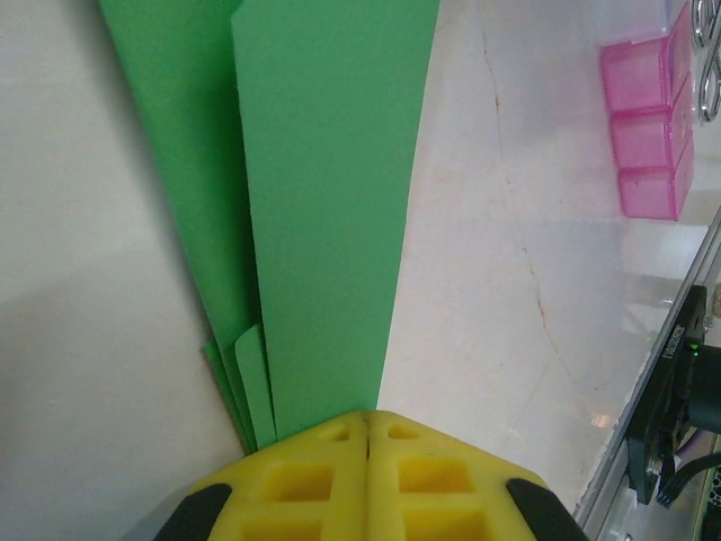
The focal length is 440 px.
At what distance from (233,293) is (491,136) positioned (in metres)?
0.089

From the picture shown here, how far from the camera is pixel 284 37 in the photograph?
0.206 feet

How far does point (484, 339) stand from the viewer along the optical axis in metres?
0.133

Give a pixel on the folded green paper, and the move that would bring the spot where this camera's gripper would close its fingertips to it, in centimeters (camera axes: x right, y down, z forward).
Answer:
[327,203], offset (-0.7, -4.6, -1.8)

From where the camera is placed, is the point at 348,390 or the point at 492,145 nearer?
the point at 348,390

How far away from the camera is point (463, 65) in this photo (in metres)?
0.111

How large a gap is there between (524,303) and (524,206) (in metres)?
0.033

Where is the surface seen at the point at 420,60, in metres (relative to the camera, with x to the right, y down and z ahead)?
(0.011, -0.039, 0.082)

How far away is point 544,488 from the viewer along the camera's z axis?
0.204ft

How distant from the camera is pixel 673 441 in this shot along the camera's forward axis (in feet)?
0.993

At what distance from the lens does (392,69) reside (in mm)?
78

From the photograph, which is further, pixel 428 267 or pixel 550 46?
pixel 550 46

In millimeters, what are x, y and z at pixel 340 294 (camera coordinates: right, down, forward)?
(-4, 5, 82)

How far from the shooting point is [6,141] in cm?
5.0

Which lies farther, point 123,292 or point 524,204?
point 524,204

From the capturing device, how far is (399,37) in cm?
7.7

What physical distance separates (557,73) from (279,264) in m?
0.130

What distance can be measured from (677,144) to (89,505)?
0.231m
